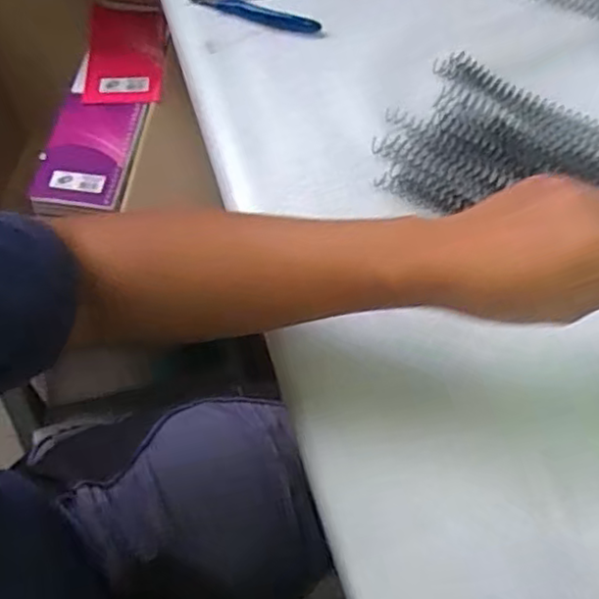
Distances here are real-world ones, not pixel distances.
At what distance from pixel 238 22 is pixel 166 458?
0.359m

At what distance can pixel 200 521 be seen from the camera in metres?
0.498

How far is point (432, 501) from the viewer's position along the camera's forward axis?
388mm

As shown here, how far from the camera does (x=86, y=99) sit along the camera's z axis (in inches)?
26.29

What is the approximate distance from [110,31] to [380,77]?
36.9 centimetres

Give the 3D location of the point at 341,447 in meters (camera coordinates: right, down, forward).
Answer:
(0.025, 0.089, 0.406)

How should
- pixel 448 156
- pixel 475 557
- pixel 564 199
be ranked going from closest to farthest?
pixel 564 199, pixel 475 557, pixel 448 156

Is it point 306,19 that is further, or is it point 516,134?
point 306,19

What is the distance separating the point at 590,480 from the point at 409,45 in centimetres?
35.1

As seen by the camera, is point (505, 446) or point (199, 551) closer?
point (505, 446)

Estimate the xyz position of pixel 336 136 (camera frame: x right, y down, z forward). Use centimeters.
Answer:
(2.8, -12.4, 50.0)

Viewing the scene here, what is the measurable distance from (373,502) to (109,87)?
19.62 inches

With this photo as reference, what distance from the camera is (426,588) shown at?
370mm

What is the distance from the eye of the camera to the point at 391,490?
39.5 centimetres

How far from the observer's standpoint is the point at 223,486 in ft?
1.701

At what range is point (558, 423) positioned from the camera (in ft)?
1.332

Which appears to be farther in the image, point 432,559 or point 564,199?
point 432,559

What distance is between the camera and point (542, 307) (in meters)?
0.320

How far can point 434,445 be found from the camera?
1.309ft

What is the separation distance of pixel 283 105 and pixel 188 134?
0.297 metres

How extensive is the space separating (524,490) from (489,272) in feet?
0.480

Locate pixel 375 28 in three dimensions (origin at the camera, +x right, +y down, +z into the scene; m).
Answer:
(0.064, -0.228, 0.548)

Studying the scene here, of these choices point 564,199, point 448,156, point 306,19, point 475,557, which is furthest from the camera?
point 306,19
